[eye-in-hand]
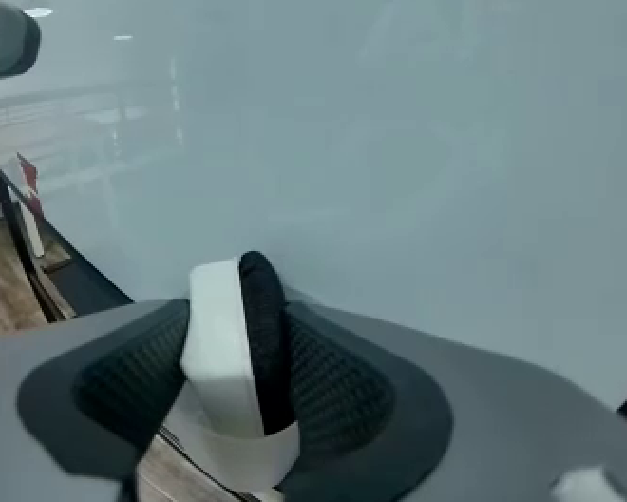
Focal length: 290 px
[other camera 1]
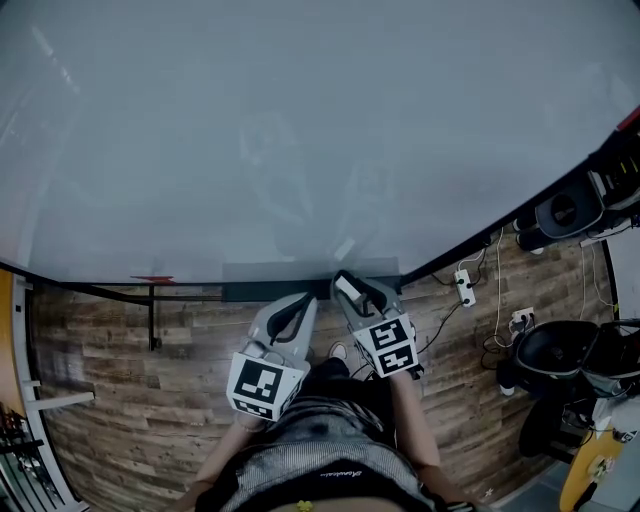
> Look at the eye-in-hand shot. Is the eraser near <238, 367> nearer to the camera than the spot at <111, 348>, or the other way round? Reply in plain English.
That's the spot at <111, 348>.
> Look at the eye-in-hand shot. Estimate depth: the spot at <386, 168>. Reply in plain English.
Maybe 0.100 m.
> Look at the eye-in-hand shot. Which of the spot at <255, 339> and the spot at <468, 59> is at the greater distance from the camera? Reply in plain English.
That would be the spot at <255, 339>.
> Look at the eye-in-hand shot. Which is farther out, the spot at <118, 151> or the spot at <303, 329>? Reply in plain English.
The spot at <118, 151> sits farther back.
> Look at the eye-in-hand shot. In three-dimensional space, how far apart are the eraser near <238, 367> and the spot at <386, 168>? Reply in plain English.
Roughly 0.084 m.
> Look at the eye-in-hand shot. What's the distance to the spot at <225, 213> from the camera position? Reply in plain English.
0.145 m or so.
